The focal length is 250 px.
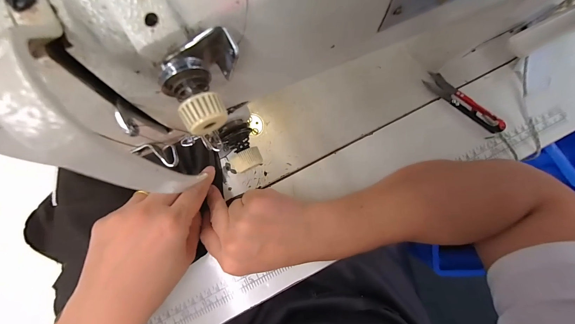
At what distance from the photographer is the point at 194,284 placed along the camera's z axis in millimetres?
280

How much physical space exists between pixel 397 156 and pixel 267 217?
178 mm

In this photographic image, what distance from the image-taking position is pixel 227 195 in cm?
28.9

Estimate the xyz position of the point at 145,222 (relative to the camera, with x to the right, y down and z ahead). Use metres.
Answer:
(-0.114, 0.048, 0.200)

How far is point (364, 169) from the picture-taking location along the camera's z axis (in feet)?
0.964

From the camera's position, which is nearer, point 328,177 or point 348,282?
point 328,177

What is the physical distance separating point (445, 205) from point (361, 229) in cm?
8.4

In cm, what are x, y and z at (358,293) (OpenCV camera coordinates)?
(12.0, 22.4, 42.4)

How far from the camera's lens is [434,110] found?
30.0 cm

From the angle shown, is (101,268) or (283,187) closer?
(101,268)

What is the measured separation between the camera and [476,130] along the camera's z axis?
301mm

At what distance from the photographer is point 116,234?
0.646 ft

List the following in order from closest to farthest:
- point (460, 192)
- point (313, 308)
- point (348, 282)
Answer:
point (460, 192), point (313, 308), point (348, 282)

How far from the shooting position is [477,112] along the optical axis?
0.982 ft

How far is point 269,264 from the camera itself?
218mm

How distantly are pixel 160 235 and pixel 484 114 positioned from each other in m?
0.368

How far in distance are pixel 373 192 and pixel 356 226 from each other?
0.036m

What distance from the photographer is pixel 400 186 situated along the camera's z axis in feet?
0.791

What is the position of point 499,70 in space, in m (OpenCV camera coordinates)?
(0.259, -0.111, 0.304)

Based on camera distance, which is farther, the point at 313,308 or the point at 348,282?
the point at 348,282

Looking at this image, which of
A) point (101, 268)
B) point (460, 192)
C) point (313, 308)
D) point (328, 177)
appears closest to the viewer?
point (101, 268)

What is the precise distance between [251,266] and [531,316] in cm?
22.4

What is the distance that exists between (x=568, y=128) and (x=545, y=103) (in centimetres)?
3.7
